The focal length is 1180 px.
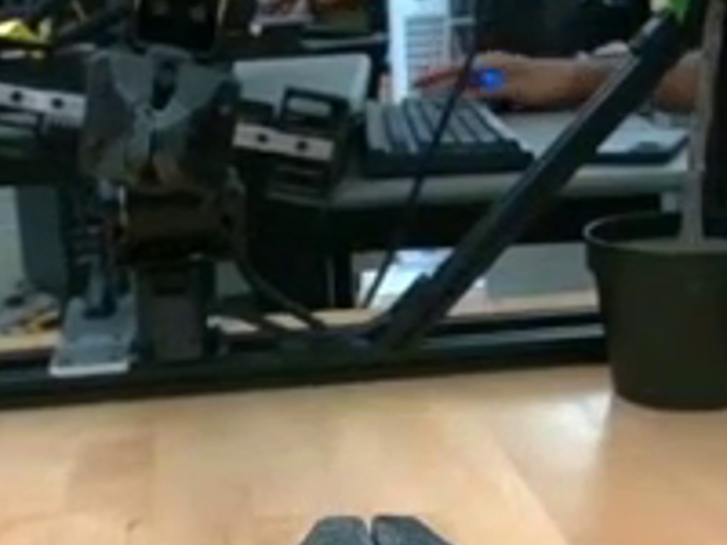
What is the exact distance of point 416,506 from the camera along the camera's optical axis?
577 mm

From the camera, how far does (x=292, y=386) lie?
76.4cm

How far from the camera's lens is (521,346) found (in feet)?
2.607

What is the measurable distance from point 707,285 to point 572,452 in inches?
5.08

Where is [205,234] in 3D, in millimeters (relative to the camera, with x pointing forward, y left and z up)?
(750, 102, 23)

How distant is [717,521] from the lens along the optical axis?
550 millimetres

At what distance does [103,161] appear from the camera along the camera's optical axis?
0.550 metres

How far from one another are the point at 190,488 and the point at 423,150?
1.587ft

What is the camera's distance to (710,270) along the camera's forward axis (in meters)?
0.684

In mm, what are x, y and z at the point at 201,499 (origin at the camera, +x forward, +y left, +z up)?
(595, 84, -117)

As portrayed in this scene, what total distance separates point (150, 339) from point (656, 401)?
0.321m

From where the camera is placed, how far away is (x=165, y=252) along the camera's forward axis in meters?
0.755

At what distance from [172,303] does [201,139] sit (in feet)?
0.691

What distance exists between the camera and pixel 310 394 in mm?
746

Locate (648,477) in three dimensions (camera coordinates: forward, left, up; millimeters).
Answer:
(605, -144, -106)

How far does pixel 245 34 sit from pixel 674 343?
0.994ft

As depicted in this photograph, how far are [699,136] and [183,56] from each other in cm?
31.3

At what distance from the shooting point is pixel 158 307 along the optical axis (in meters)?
0.761
